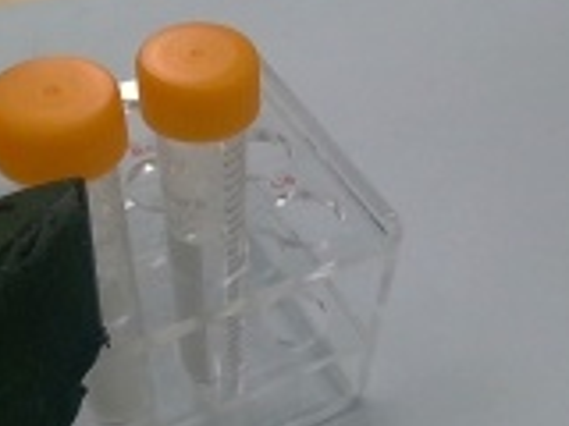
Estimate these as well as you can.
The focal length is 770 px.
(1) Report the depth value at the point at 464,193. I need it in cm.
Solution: Depth: 28.7 cm.
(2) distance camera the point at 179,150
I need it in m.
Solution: Around 0.135 m.
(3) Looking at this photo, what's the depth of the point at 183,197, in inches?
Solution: Somewhere near 5.7 in.
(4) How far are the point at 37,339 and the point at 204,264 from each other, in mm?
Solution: I'd say 79 mm.
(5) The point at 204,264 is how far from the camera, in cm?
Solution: About 16.0 cm.
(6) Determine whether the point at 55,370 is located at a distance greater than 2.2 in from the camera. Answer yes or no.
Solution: yes
